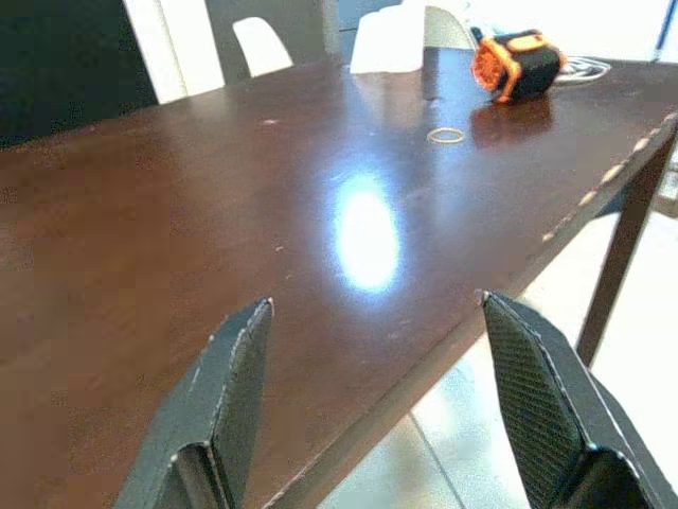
1. Quick one: point [532, 155] nearer the lens than point [473, 282]?
No.
2. Which one's nearer, point [19, 490] or point [216, 212]?
Point [19, 490].
3. Range to point [569, 182]? Roughly is fine.
About 0.36m.
4. Who's farther from the camera here, point [545, 168] or point [438, 489]?
Point [438, 489].
5. Tell me the distance between point [545, 168] and point [532, 155]. Roughly is fine.
About 0.03m.
